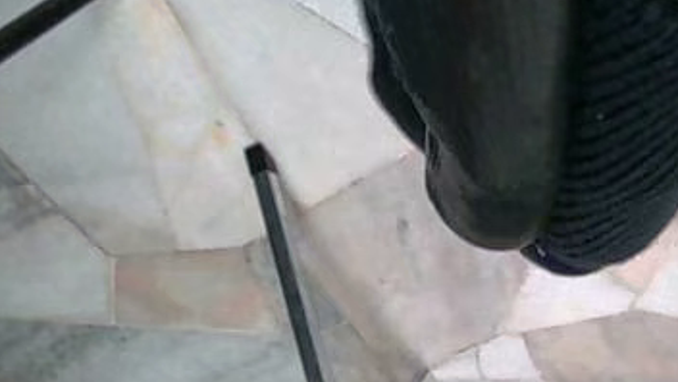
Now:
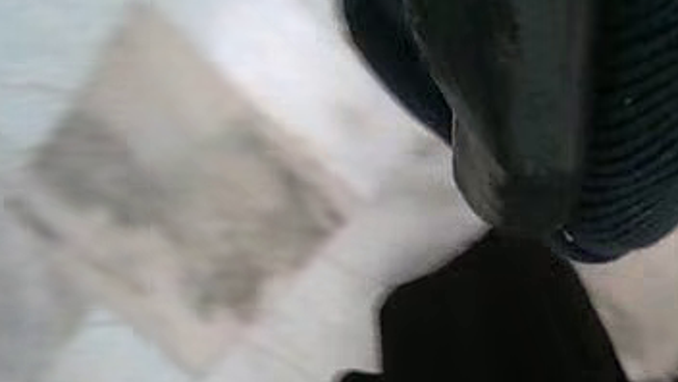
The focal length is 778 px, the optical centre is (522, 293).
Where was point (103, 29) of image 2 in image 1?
out of view
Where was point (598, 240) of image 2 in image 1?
on the gripper
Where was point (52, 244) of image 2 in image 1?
hidden
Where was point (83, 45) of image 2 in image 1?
out of view
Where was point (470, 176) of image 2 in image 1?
on the gripper
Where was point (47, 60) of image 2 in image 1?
hidden
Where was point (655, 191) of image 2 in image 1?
on the gripper
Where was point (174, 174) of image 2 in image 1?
hidden
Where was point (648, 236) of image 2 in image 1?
on the gripper
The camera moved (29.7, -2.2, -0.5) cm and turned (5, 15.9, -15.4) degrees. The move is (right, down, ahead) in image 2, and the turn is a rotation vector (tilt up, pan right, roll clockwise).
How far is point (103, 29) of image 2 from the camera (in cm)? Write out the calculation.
In image 1: out of view, so can't triangulate
Depth by eye ≈ 78.2 cm
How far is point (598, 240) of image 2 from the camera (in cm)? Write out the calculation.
In image 1: it moves with the camera, so can't triangulate
Depth by eye ≈ 8.5 cm
